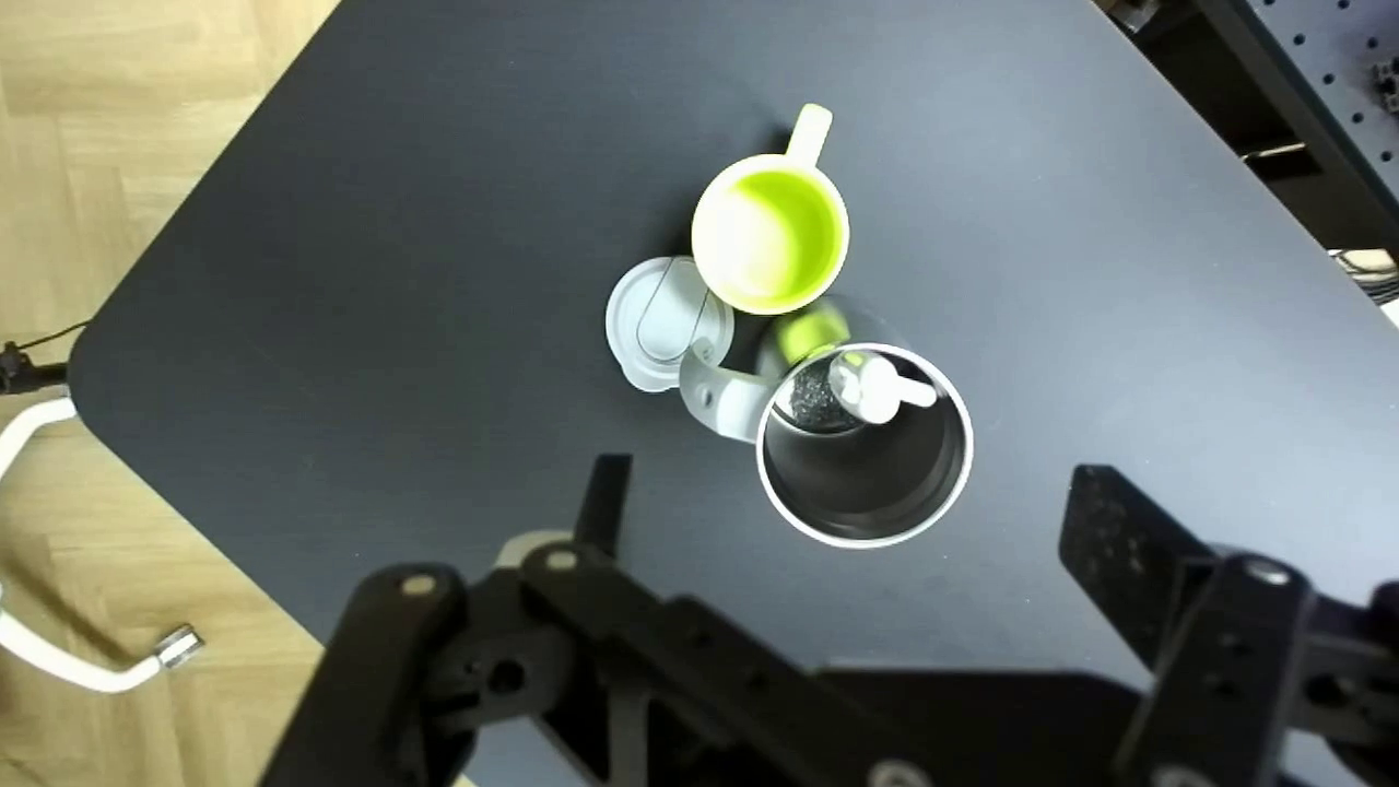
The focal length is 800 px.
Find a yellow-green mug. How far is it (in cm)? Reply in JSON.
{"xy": [769, 234], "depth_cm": 51.7}
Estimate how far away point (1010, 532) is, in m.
0.553
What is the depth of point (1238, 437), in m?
0.528
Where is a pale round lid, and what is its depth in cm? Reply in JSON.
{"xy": [666, 322], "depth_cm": 53.5}
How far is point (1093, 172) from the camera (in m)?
0.504
